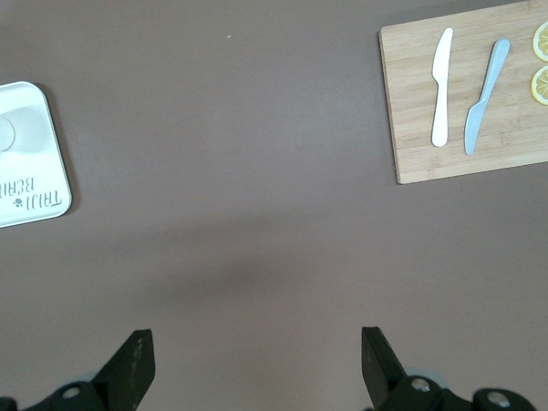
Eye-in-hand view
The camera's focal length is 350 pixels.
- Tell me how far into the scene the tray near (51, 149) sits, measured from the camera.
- 0.582 m
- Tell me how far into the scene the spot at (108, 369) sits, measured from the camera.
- 0.117 m
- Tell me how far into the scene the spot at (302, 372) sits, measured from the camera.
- 0.608 m
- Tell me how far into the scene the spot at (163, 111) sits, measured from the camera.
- 0.566 m
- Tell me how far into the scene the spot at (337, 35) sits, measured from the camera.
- 0.537 m
